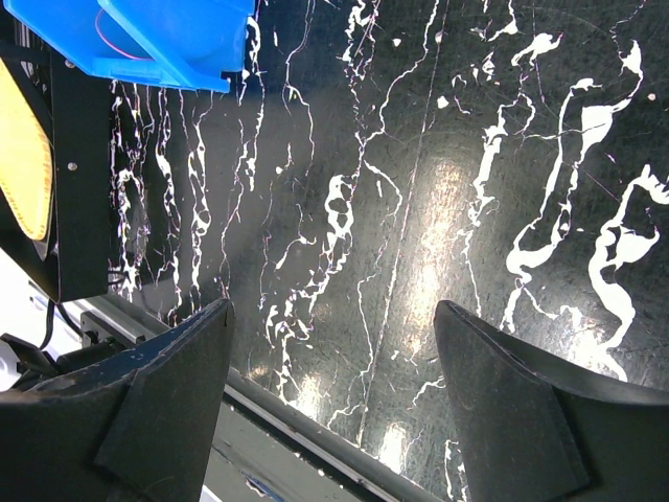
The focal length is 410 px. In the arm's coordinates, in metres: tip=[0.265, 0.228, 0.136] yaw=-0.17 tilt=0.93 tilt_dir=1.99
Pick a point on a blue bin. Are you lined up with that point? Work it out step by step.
Blue bin: pixel (152, 42)
Spot straight below the gripper: (458, 264)
Gap right in the picture ≈ -0.161 m
Gap up in the picture ≈ 0.137 m
Picture right, in the arm's axes = (cos(yaw), sin(yaw)) = (cos(-0.17), sin(-0.17)) = (0.986, -0.169)
Picture up, in the arm's axes = (-sin(yaw), cos(yaw)) = (0.169, 0.986)
Move = gap right * picture right + gap up * picture up = -0.161 * (0.986, -0.169) + 0.137 * (0.169, 0.986) = (-0.136, 0.162) m
New position = tip + move = (0.265, 0.228) + (-0.136, 0.162) = (0.129, 0.390) m
Length of the move = sqrt((-0.136)^2 + 0.162^2) = 0.212 m
Lined up (within 0.02 m)? 0.212 >= 0.02, so no
